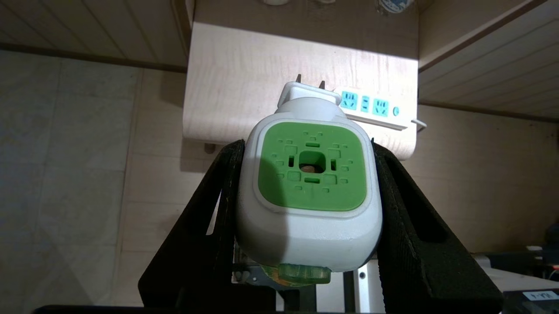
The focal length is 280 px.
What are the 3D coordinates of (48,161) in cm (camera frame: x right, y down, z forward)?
(-95.6, 0.0, 117.2)

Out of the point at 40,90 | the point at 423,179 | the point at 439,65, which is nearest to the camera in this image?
the point at 439,65

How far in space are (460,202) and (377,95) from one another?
1177 mm

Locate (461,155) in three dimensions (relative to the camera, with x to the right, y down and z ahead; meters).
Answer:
(0.944, -0.034, 1.457)

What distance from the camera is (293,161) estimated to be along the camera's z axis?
0.101 m

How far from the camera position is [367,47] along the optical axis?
0.586 metres

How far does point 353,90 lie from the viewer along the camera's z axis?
53.8 centimetres

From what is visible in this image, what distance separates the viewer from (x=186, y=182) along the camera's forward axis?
1.244m

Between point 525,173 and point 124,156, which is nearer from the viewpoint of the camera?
point 124,156

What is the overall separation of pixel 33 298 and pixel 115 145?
2.231ft

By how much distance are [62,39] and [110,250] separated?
85.2 centimetres

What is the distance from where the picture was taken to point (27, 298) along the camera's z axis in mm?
1129

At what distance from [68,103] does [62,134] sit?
0.136 metres

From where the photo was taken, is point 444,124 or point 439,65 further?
point 444,124

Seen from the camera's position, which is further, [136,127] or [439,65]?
[136,127]

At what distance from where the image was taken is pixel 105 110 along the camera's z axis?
1.217 meters

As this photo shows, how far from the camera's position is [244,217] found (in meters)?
0.089

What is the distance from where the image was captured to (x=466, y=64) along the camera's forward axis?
3.157ft

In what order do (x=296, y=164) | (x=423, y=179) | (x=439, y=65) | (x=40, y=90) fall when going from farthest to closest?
1. (x=423, y=179)
2. (x=40, y=90)
3. (x=439, y=65)
4. (x=296, y=164)

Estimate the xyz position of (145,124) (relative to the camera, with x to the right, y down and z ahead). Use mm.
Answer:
(-579, -159, 1235)

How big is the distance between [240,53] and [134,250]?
1031 mm

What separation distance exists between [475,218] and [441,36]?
1.261 meters

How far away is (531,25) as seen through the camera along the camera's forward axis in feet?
2.393
